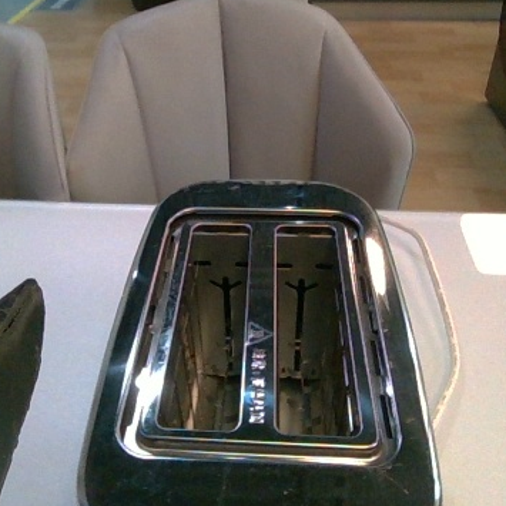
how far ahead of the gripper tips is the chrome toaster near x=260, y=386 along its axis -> Approx. 100 millimetres.
